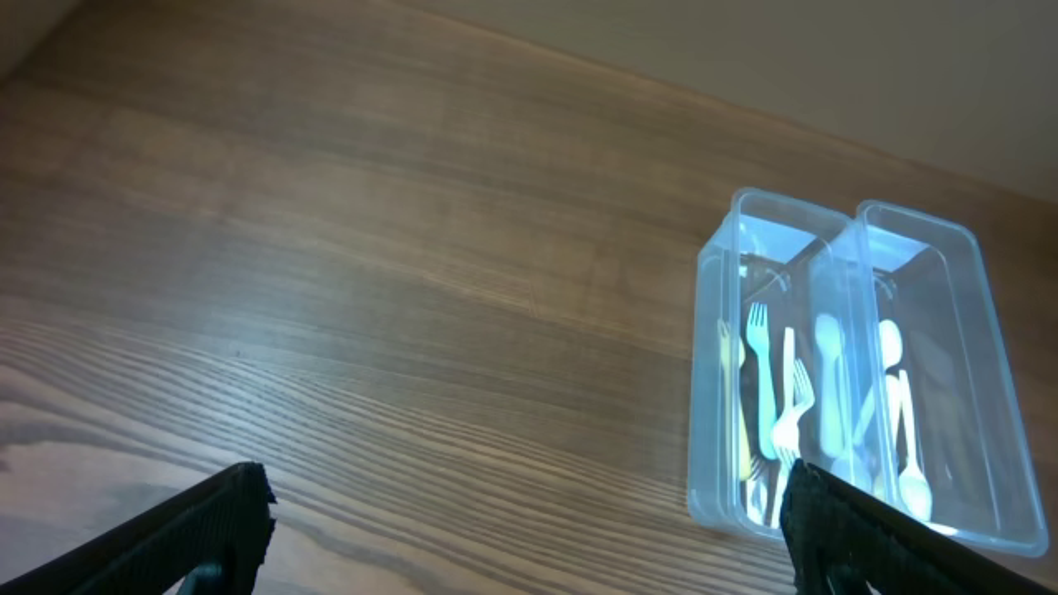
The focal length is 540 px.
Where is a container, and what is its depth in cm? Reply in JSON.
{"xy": [923, 253], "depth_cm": 58.6}
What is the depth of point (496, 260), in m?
0.55
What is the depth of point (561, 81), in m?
0.68
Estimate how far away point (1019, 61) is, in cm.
59.5
